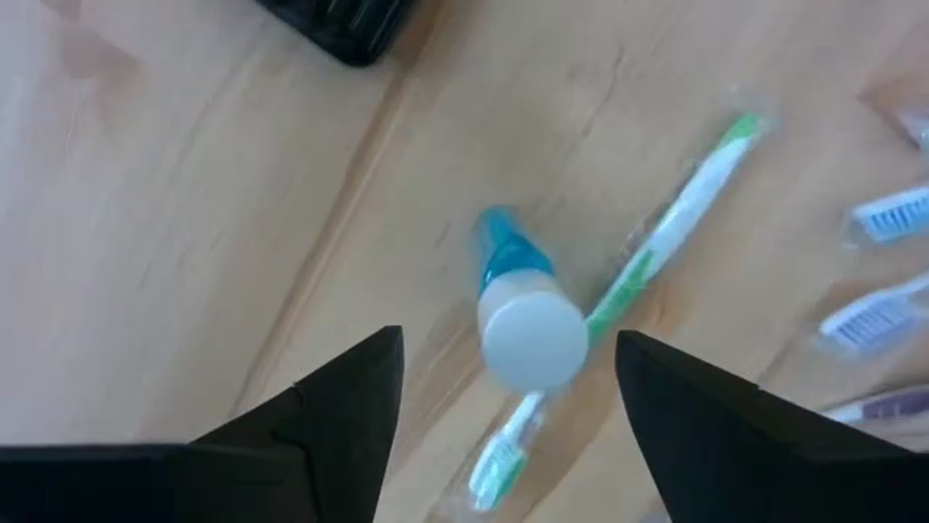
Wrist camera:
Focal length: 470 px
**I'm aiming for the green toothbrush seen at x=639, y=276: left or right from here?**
right

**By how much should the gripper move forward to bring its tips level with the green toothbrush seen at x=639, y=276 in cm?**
7 cm

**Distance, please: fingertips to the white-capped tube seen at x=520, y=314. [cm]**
1 cm

